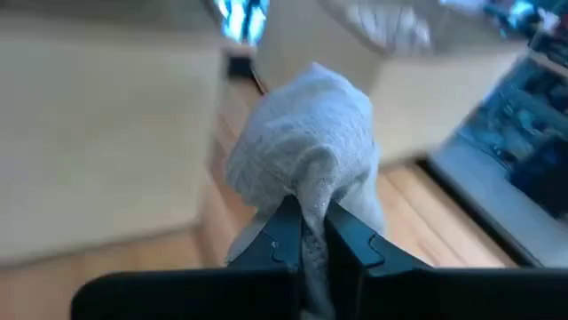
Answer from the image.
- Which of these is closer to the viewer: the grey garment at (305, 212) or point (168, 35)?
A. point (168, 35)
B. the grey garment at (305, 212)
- B.
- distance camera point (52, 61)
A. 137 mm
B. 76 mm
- A.
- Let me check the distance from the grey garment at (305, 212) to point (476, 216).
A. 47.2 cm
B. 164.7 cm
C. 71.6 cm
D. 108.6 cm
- A.
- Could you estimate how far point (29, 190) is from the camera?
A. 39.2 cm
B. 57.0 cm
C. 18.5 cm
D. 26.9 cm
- C.
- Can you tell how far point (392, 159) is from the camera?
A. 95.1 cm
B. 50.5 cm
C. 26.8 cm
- B.
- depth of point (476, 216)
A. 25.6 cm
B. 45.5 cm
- B.
